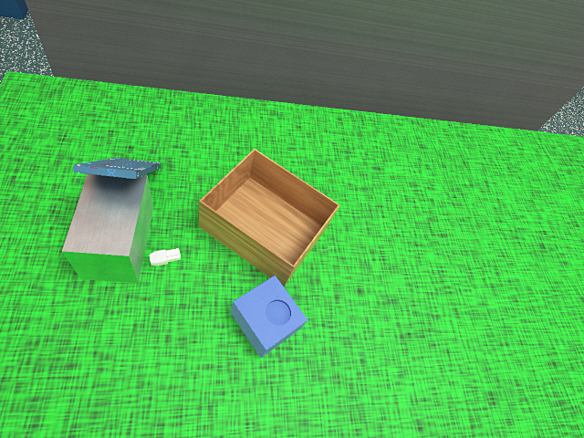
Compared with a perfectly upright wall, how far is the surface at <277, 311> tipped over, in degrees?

90

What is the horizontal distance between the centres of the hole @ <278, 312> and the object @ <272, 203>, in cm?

12.3

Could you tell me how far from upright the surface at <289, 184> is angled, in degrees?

0

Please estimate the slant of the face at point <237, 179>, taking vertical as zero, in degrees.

0

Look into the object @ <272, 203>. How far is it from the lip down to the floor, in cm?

5.7

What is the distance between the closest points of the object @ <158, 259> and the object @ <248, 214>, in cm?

4.1

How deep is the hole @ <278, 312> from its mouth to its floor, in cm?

0.5

